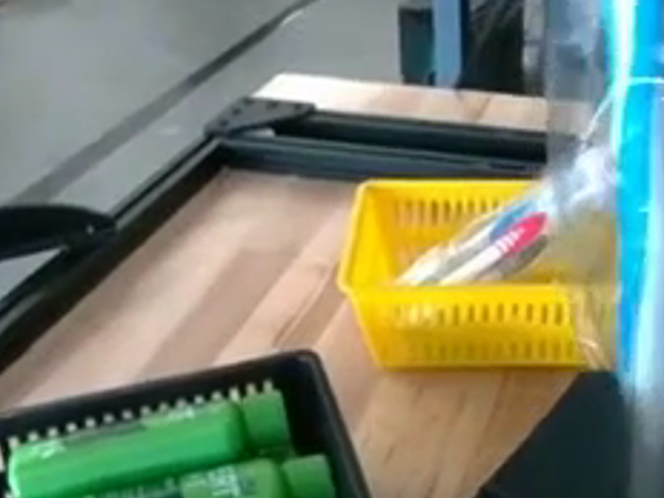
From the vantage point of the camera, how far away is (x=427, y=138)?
685mm

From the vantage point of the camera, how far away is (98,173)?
2.773 metres

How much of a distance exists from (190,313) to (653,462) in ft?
1.532

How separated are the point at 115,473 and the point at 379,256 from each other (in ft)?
0.661

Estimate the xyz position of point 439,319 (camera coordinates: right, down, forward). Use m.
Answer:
(0.052, 0.034, 0.448)

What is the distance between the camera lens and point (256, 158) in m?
0.692

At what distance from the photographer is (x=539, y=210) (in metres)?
0.482

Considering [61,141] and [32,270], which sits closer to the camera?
[32,270]

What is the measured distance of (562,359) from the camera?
0.456 metres

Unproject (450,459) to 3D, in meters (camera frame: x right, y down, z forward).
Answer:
(0.054, 0.095, 0.417)

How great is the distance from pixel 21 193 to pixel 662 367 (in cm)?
274.1

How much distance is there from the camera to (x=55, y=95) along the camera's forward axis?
3.315 meters

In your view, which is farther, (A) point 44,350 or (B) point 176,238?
(B) point 176,238

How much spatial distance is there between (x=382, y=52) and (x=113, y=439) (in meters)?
3.220

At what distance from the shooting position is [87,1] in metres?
4.196

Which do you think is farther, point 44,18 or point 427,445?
point 44,18

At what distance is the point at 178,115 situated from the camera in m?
3.083

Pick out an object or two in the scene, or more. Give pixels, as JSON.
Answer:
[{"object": "clear-wrapped stick", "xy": [631, 184]}]
